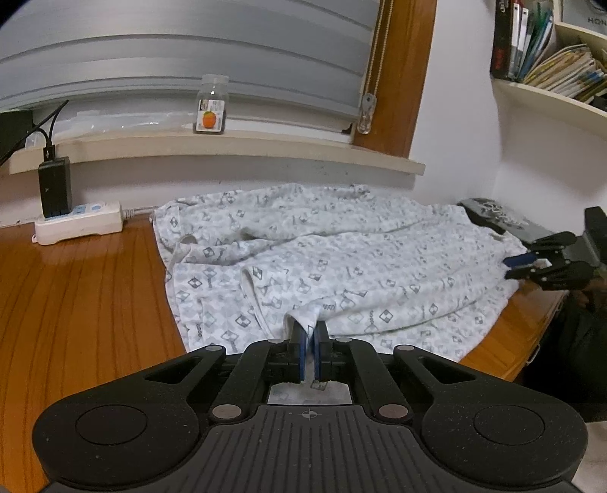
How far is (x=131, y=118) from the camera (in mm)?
335

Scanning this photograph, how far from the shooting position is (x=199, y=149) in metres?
0.345

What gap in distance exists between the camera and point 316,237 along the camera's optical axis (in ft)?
1.177

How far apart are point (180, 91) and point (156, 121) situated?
0.235ft

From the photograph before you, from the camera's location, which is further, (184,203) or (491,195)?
(491,195)

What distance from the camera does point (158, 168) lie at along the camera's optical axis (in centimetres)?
36.0

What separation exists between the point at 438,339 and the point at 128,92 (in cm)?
52.7

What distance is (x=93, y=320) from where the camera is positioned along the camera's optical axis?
16.9 centimetres

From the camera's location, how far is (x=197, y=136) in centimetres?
33.6

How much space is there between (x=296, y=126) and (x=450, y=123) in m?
0.417

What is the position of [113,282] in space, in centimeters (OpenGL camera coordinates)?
(-18.1, -2.0, -21.5)

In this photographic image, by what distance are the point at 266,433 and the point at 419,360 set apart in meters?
0.056

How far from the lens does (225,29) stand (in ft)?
1.140

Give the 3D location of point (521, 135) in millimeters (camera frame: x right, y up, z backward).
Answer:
(780, 463, -770)

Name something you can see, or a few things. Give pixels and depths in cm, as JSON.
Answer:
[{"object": "wooden worktop", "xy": [76, 303], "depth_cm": 17.7}]

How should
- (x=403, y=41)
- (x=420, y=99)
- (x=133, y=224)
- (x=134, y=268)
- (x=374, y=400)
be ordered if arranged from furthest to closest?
(x=420, y=99), (x=403, y=41), (x=133, y=224), (x=134, y=268), (x=374, y=400)

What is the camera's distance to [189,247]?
228mm

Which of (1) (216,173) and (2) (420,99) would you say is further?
(2) (420,99)
